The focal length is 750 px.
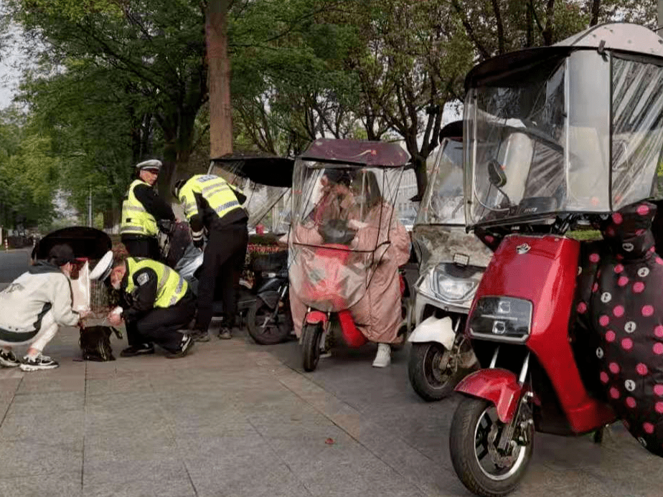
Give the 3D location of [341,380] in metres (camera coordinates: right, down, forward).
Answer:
(0.08, 1.09, 6.21)

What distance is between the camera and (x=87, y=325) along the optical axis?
9.35 meters

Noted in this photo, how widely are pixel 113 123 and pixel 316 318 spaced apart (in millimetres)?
15751

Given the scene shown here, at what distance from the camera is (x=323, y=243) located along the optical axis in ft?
21.9

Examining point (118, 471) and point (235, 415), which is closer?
point (118, 471)

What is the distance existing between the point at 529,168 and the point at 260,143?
31.0 m

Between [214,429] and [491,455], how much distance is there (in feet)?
6.26

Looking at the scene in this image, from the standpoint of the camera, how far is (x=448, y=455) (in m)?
4.19

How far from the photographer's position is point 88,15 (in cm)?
1393

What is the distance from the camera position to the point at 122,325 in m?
9.35

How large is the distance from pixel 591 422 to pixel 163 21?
13317 millimetres

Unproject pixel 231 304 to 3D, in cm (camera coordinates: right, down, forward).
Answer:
(-110, 62, 826)

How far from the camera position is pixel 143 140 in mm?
23673

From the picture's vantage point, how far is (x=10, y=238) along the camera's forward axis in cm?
6032

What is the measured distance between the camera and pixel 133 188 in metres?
7.97

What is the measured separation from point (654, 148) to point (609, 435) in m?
1.78

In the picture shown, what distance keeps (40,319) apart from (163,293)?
3.60 feet

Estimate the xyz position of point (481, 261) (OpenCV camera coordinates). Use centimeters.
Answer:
(113, 10, 565)

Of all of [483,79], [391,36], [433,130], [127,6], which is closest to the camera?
[483,79]

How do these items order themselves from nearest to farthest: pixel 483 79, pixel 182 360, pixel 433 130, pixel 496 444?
pixel 496 444
pixel 483 79
pixel 182 360
pixel 433 130

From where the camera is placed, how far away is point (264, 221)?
955cm

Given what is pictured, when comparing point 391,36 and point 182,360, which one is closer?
point 182,360

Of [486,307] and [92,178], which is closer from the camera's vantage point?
[486,307]
